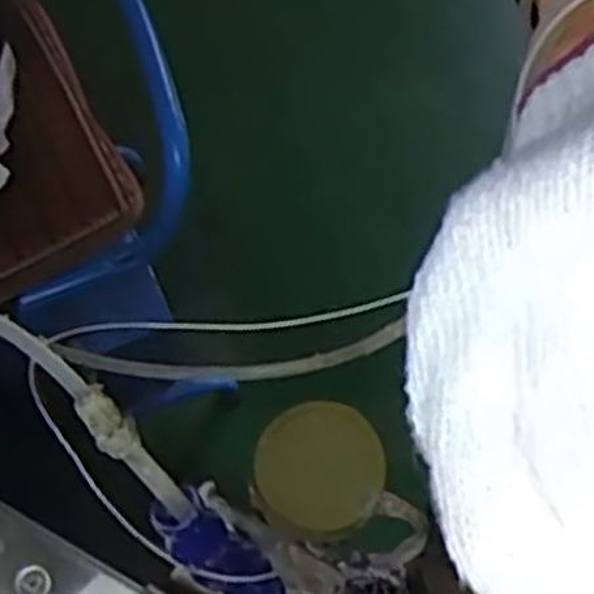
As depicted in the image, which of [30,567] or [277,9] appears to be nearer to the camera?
[30,567]

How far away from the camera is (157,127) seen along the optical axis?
1395 mm

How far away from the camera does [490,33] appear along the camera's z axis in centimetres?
182.3

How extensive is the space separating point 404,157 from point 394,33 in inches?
9.33

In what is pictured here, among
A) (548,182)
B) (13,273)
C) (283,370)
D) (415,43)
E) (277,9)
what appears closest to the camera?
(548,182)

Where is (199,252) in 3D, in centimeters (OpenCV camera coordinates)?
(-14.5, -6.6, 147.7)

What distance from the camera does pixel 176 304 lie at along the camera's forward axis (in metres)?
1.47

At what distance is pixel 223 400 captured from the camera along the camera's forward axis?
133.4cm

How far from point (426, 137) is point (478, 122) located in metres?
0.13

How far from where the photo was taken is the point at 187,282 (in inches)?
57.42

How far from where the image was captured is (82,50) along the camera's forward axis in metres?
1.20

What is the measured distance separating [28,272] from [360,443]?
1.344 ft

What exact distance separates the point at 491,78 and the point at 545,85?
5.536 feet

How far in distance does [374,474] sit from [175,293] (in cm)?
91.8

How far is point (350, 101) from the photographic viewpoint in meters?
1.67

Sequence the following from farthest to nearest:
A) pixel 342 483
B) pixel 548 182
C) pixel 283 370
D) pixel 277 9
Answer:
1. pixel 277 9
2. pixel 342 483
3. pixel 283 370
4. pixel 548 182

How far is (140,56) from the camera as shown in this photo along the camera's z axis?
49.89 inches

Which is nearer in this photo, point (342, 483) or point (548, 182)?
point (548, 182)

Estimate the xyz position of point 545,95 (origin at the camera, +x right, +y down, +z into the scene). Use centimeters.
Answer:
(6.0, -4.9, 24.8)

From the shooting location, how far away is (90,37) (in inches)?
46.79

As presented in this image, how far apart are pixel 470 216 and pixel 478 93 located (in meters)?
1.75

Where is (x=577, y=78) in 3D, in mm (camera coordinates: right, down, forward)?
(66, -51, 238)

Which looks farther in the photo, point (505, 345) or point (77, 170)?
point (77, 170)
